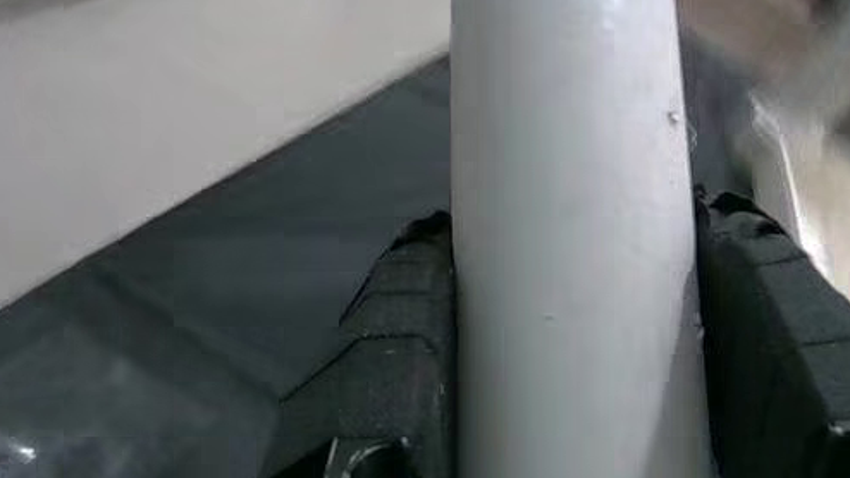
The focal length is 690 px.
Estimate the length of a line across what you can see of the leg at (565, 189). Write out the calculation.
True size: about 3.0 cm
Opposite edges: (451, 189), (690, 189)
Apparent size = 690 - 451 = 239 px
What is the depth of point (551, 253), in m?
0.077
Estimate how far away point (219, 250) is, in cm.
27.9
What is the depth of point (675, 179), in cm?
8.4
